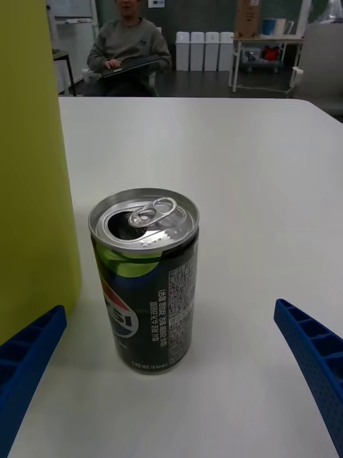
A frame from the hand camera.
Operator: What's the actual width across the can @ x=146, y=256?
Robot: 4.8 centimetres.
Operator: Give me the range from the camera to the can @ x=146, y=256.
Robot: 11.7 centimetres.
